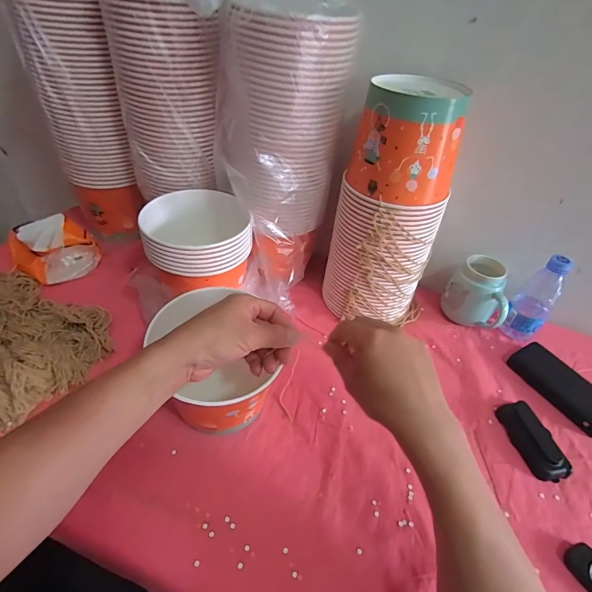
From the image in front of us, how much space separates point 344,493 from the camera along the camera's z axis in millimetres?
453

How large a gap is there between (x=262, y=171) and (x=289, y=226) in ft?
0.358

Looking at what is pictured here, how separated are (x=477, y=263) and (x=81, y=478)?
0.643m

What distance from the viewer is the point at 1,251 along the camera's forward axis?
745mm

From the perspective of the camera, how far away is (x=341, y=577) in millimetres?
393

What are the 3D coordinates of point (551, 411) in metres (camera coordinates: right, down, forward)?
(0.391, 0.177, 0.558)

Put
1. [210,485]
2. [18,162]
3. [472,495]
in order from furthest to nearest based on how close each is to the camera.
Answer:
[18,162] → [210,485] → [472,495]

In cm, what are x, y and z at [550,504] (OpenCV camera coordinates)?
(32.3, 26.4, 46.3)

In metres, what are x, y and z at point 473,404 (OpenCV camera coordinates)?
(0.269, 0.164, 0.553)

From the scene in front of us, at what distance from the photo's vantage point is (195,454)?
1.557 feet

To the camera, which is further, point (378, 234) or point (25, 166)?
point (25, 166)

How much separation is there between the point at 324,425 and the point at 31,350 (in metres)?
0.429

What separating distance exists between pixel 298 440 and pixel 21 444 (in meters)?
0.307

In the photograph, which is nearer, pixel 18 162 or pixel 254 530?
pixel 254 530

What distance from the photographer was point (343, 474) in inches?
18.41

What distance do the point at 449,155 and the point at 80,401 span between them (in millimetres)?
510

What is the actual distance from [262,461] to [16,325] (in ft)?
1.350

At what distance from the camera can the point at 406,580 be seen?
0.391 metres

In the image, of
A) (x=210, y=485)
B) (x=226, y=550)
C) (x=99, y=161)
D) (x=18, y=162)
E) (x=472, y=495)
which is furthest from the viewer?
(x=18, y=162)

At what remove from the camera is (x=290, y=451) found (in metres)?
0.483

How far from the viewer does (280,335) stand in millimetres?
400

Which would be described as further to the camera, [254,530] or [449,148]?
[449,148]

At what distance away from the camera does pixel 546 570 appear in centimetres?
41.4
